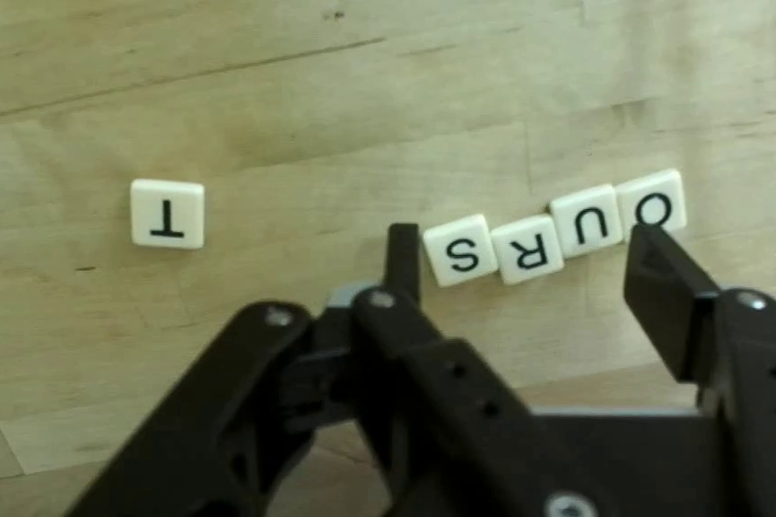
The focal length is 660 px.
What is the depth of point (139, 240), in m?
0.179
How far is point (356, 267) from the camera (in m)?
0.193
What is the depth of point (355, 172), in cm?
18.0
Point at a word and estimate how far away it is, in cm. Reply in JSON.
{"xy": [526, 249], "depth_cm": 19.2}
